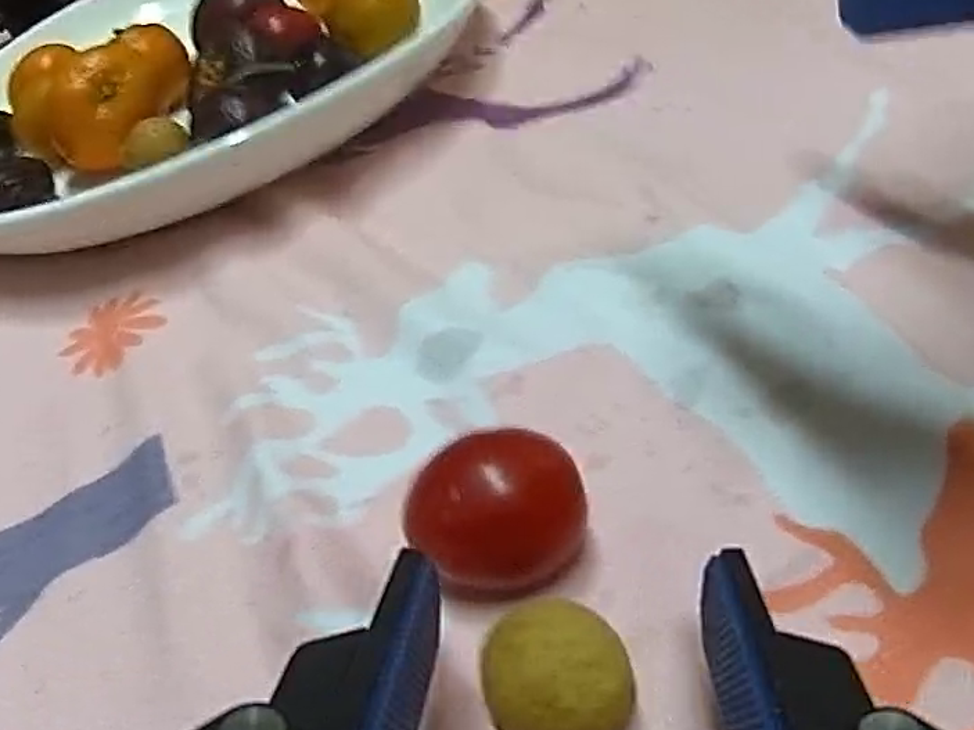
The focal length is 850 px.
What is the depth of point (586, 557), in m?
0.159
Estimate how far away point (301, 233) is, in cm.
24.2
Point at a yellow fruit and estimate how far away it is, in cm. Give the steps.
Position in the image: (550, 664)
Opposite edges: (483, 696), (628, 662)
Size in pixels = sqrt((628 - 483)^2 + (696 - 662)^2) = 149 px
Real size ≈ 2.3 cm
Depth = focal length * real size / size in pixels = 850 * 2.3 / 149 = 13.1 cm
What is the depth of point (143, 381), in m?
0.204
